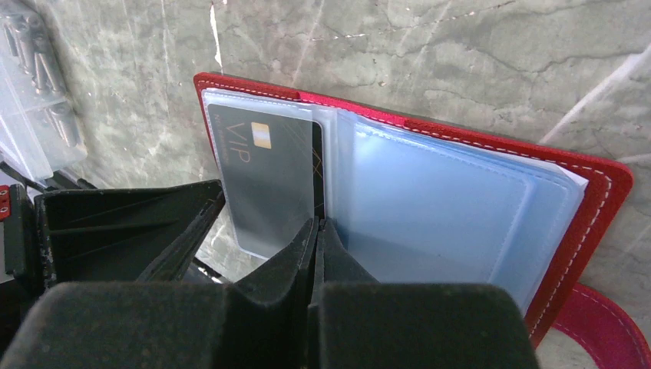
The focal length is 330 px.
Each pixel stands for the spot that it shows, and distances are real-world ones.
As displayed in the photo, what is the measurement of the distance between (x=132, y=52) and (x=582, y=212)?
215 mm

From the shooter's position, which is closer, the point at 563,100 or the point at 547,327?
the point at 563,100

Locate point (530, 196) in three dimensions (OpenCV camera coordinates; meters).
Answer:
(0.056, 0.004, 0.093)

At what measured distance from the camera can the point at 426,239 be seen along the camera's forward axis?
0.389 feet

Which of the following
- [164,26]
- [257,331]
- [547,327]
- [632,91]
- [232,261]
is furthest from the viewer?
[232,261]

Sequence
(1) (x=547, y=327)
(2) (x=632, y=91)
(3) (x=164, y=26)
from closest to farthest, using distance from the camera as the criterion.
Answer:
1. (2) (x=632, y=91)
2. (1) (x=547, y=327)
3. (3) (x=164, y=26)

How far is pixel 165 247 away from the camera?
0.498 feet

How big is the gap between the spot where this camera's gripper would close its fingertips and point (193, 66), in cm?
9.5

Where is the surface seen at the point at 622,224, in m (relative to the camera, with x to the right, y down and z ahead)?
(0.077, 0.011, 0.087)

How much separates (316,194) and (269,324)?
94 millimetres

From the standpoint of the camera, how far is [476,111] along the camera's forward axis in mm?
94

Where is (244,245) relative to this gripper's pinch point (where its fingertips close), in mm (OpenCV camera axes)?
(-43, 16, 38)

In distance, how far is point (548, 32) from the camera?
77 millimetres

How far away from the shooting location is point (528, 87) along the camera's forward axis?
3.31 inches

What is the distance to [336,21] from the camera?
0.345 ft

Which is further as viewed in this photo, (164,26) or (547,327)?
(164,26)

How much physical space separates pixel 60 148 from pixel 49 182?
159 millimetres

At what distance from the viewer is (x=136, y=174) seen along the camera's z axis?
261mm

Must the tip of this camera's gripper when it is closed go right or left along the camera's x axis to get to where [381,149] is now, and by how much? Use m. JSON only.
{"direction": "right", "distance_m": 0.022}

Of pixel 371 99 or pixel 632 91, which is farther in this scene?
pixel 371 99

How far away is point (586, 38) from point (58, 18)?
27.8cm

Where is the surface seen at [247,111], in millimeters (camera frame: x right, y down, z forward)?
(-34, -28, 134)

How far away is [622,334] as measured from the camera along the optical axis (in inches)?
3.77

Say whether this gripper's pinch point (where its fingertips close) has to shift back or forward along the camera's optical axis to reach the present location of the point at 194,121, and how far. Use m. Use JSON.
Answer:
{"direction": "forward", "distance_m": 0.029}

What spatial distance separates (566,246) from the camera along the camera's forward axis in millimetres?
95

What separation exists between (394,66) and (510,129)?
3.8cm

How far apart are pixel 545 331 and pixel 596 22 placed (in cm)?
9.5
